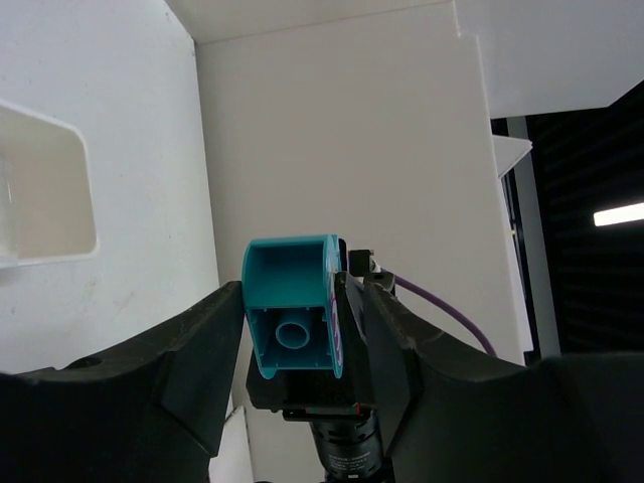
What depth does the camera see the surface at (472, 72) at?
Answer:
Approx. 76 centimeters.
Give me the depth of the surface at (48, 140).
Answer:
Approx. 28 centimeters.
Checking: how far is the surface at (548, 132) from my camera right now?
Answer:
Approx. 364 centimeters.
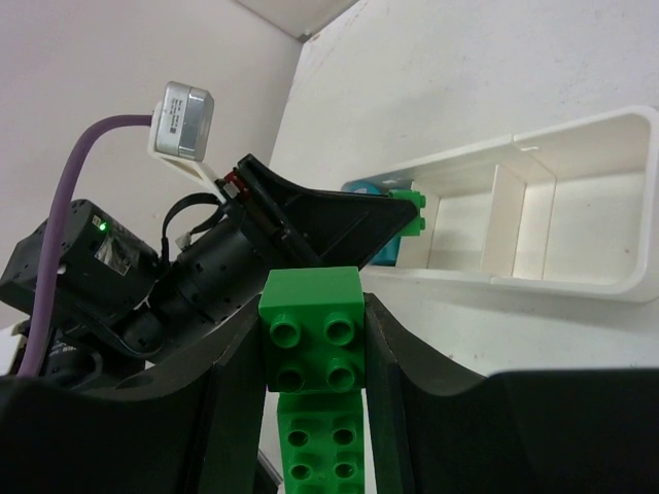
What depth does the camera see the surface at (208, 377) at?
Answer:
Approx. 8 centimeters.
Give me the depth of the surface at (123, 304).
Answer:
Approx. 23 centimeters.
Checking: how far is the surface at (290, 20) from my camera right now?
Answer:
Approx. 80 centimeters.
